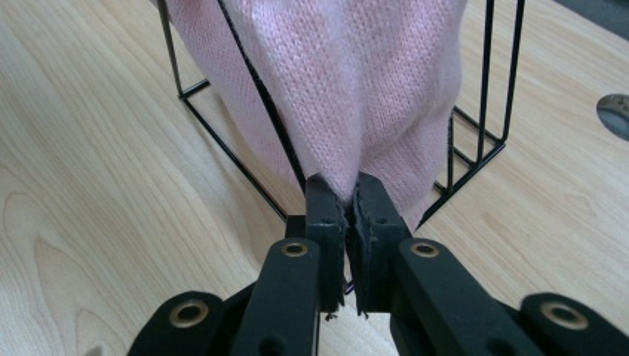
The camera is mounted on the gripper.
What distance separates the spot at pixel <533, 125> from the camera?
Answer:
9.7in.
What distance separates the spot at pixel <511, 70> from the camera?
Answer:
7.9in.
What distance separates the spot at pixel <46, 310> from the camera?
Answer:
7.1in.
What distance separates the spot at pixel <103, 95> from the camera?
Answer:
9.9in.
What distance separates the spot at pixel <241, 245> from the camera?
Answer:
7.9in.
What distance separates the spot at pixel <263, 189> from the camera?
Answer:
8.5in.
